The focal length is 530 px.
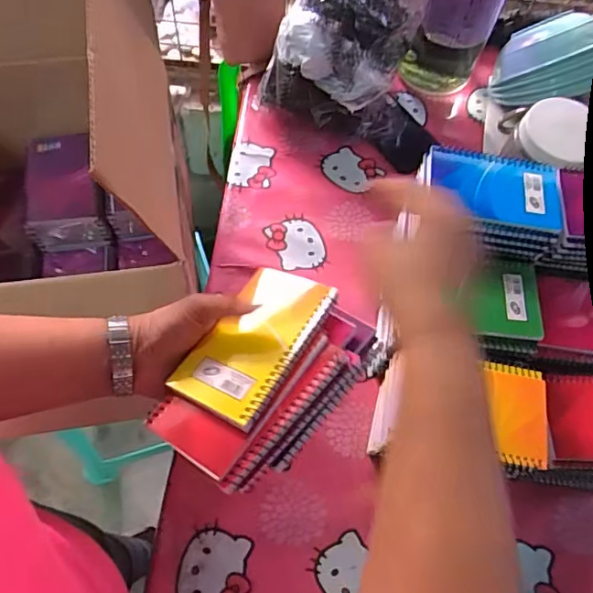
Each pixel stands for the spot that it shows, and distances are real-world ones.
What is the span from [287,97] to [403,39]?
16.6 cm

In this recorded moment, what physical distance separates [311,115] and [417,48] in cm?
21.5

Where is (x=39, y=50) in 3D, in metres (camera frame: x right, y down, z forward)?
(-0.285, -0.273, 0.582)

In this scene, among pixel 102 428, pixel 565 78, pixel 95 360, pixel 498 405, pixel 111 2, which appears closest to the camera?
pixel 95 360

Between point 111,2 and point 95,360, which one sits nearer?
point 95,360

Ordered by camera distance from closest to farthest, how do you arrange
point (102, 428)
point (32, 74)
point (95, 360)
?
1. point (95, 360)
2. point (32, 74)
3. point (102, 428)

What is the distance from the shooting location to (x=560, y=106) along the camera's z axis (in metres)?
0.61

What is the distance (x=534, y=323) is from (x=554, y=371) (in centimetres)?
6.1

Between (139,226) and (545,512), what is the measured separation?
583 millimetres

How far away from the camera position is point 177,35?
1990 mm

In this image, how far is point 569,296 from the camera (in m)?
0.56

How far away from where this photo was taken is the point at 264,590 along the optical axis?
20.69 inches

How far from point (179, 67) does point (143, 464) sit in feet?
2.95

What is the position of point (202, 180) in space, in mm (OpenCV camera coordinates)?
(-215, -266, 1206)

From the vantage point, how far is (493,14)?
69.9 centimetres

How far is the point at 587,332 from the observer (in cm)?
54.2

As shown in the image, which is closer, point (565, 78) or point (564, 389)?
point (564, 389)

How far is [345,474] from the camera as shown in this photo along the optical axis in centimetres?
56.6

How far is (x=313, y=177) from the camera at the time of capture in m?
0.74

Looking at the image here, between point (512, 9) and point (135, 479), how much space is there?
1.23m

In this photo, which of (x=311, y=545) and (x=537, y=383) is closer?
(x=537, y=383)

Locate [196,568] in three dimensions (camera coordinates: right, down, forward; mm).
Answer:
(-101, 274, 529)

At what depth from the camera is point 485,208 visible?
0.52m
